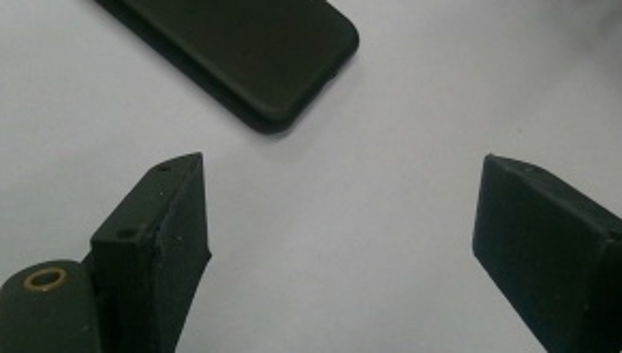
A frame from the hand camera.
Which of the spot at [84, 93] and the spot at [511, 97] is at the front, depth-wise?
spot at [84, 93]

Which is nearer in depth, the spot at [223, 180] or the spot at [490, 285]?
spot at [223, 180]

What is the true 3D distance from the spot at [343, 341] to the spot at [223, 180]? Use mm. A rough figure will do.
70

